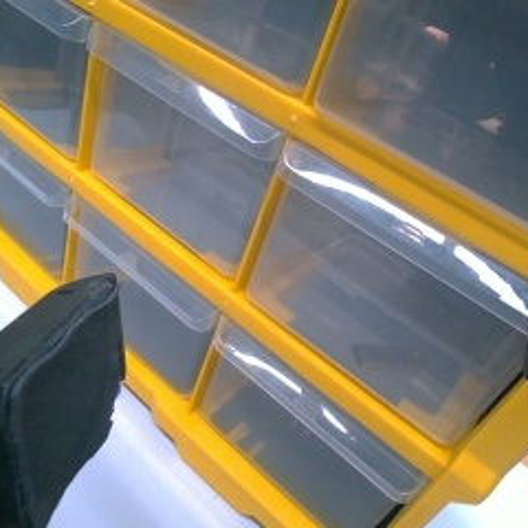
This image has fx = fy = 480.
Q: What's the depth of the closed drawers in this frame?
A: 19.2 cm.
